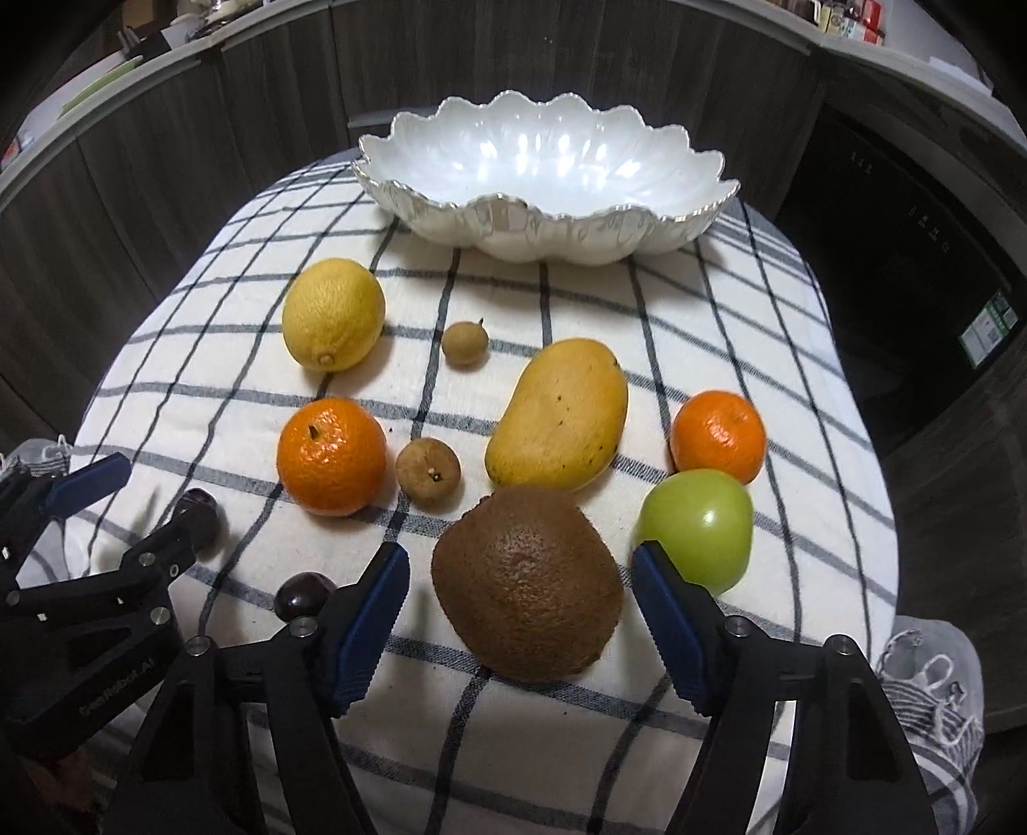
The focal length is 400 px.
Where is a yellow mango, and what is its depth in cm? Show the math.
Location: (561, 424)
Edge pixels: (512, 396), (616, 446)
Span in pixels = √((616 - 512)² + (446 - 396)²) = 115 px
Real span ≈ 4.6 cm
Depth = focal length · real span / span in pixels = 400 · 4.6 / 115 = 16.0 cm
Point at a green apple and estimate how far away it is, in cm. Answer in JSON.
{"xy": [697, 514], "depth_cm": 12.0}
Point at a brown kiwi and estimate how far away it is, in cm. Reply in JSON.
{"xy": [526, 581], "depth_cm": 10.2}
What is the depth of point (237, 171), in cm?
69.5
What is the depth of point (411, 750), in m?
0.111
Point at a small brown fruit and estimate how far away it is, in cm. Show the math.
Location: (465, 340)
Edge pixels: (441, 343), (488, 343)
Span in pixels = 488 - 441 = 47 px
Real span ≈ 2.3 cm
Depth = focal length · real span / span in pixels = 400 · 2.3 / 47 = 19.6 cm
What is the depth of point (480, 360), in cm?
20.2
